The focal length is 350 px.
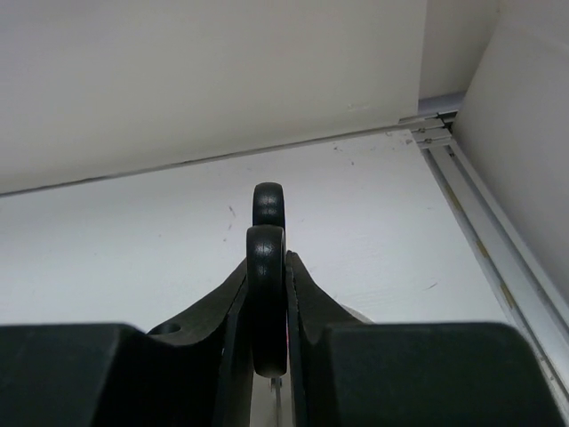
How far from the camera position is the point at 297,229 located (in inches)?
16.33

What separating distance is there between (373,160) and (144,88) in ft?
1.110

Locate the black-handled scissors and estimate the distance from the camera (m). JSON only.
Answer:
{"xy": [267, 206], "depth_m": 0.113}

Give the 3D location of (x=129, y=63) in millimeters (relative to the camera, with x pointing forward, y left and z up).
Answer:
(471, 212, 206)

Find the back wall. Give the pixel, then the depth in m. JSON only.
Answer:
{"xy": [204, 71], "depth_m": 0.482}

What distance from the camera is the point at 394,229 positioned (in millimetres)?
389

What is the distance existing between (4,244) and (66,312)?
0.205 m

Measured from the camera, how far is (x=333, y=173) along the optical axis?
475 mm

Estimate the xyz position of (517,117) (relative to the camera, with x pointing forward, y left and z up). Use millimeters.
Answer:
(406, -271, 115)

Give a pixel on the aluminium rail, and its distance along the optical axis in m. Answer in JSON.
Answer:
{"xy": [481, 233], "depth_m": 0.378}

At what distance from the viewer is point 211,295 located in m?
0.097

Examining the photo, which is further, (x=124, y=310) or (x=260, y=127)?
(x=260, y=127)

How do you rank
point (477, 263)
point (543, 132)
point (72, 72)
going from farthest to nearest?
point (72, 72) > point (543, 132) > point (477, 263)

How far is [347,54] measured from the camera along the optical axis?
18.60 inches

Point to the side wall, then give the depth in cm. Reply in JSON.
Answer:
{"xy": [533, 124], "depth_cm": 38.0}

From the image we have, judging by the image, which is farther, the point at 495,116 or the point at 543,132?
the point at 495,116

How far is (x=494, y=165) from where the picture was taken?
441 millimetres

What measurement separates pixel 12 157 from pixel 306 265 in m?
0.534

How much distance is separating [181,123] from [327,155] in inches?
9.02

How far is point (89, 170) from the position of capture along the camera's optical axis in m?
0.594

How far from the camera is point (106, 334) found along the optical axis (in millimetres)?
33
